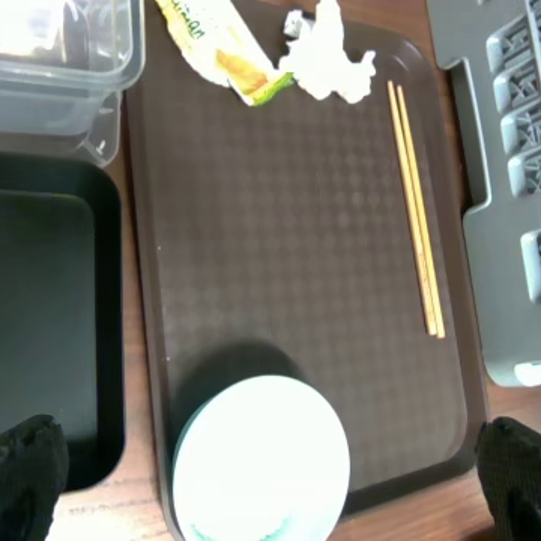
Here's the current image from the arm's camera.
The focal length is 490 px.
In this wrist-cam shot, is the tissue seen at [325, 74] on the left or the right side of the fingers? Right
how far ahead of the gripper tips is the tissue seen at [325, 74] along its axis 0.363 m
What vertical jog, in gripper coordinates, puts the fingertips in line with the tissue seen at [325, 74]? Up by 0.041 m
